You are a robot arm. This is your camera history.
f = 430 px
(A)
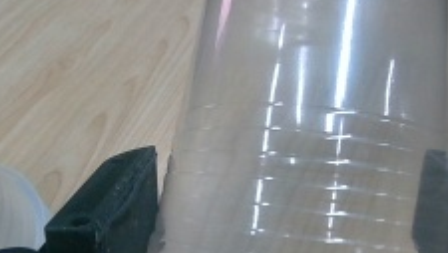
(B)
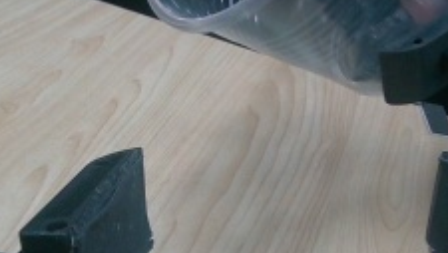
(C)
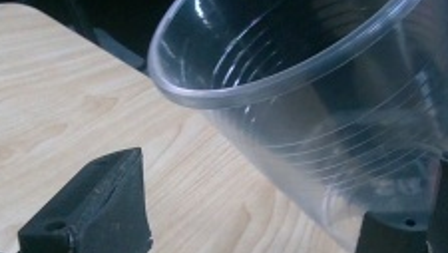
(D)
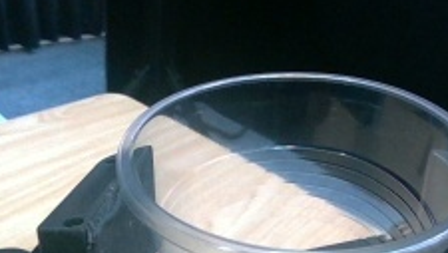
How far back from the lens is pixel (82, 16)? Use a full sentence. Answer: From where the picture was taken, pixel (82, 16) is about 2.434 m away.
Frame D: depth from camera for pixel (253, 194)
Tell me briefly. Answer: Pixel (253, 194) lies at roughly 0.150 m from the camera.
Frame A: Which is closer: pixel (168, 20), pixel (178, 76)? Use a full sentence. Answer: The nearer to the camera, of pixel (168, 20) and pixel (178, 76), is pixel (178, 76).
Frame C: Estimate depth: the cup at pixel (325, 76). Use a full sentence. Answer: The distance from the camera to the cup at pixel (325, 76) comes out to 0.081 m.
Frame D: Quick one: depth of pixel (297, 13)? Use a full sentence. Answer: From the look of it, pixel (297, 13) is 1.216 m from the camera.
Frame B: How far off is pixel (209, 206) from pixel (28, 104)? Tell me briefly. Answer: From pixel (28, 104) to pixel (209, 206) it is 0.160 m.
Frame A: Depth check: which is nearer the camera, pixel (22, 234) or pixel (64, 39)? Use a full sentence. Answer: Between pixel (64, 39) and pixel (22, 234), the nearer to the camera turns out to be pixel (22, 234).
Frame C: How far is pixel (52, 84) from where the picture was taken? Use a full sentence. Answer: The distance from the camera to pixel (52, 84) comes out to 0.401 m.
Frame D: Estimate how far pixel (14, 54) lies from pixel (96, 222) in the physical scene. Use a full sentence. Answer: A string stretched from pixel (96, 222) to pixel (14, 54) would measure 2.324 m.
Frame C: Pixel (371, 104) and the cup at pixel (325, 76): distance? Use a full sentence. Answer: The estimated distance from the cup at pixel (325, 76) to pixel (371, 104) is 0.015 m.
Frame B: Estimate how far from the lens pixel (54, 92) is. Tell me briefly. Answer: In camera coordinates, pixel (54, 92) has a depth of 0.345 m.
